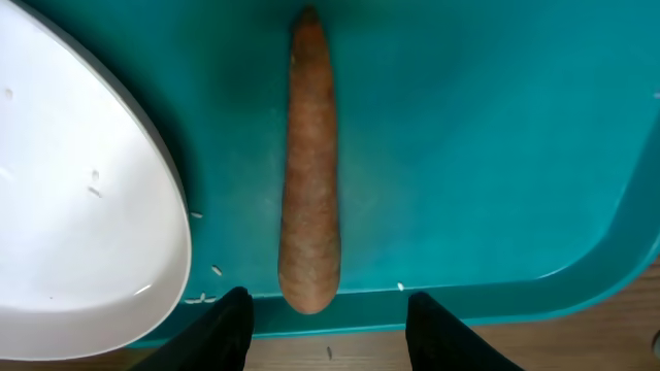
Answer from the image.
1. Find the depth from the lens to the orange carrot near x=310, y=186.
Roughly 12.4 centimeters.
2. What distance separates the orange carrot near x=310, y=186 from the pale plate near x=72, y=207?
Close to 10.9 centimeters.
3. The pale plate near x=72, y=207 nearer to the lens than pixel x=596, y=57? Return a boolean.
False
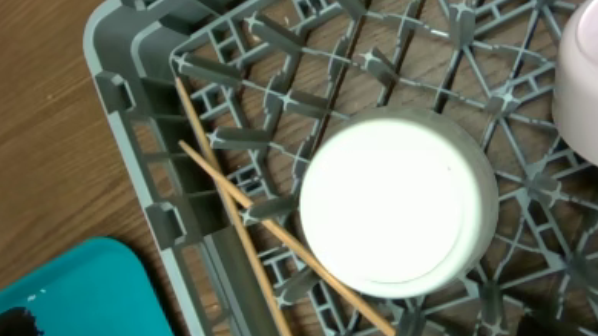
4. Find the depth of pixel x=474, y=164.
Roughly 26.6 centimeters.
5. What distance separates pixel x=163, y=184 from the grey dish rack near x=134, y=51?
Close to 10.1 centimeters.
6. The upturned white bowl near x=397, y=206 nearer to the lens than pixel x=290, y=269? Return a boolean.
True
